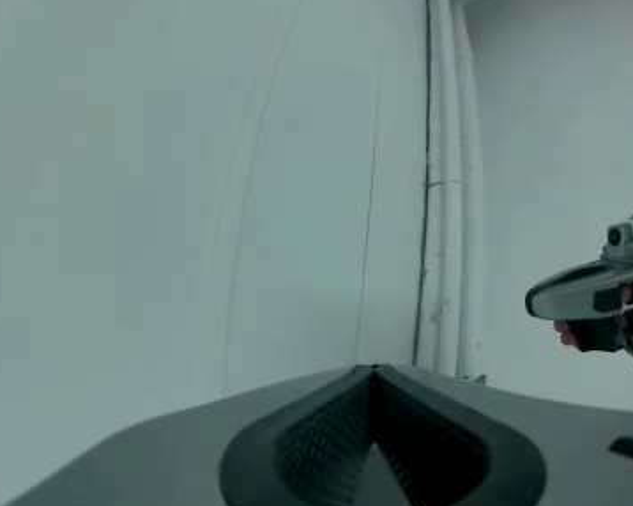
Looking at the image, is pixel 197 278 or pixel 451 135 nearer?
pixel 197 278

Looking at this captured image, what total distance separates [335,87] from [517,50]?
1066mm

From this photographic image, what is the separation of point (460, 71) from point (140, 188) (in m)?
1.169

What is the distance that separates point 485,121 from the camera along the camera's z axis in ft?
2.945

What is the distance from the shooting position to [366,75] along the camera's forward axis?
23.35 inches

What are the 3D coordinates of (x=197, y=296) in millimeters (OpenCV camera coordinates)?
(-168, 61, 370)

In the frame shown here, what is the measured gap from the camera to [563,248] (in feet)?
2.177

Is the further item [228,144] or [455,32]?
[455,32]

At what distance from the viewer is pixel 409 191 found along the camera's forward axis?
2.249 feet

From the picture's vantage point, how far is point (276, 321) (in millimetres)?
448

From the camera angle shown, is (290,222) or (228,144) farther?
(290,222)

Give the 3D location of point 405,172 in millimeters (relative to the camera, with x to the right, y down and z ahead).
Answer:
(239, -222, 678)

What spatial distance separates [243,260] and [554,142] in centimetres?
111.4

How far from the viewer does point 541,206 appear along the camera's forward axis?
0.726m

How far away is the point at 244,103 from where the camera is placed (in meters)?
0.407

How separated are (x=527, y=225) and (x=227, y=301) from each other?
95.7 cm

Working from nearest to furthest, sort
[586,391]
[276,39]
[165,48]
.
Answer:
[165,48] → [276,39] → [586,391]

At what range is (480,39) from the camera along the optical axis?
3.087ft

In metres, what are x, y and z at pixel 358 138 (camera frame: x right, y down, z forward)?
(0.089, -0.260, 0.571)

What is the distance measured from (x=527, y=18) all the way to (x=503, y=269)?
127.6 centimetres

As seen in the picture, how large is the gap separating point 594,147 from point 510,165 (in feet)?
1.105

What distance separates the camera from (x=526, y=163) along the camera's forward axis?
775 millimetres

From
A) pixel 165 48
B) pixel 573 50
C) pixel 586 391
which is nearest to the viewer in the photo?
pixel 165 48
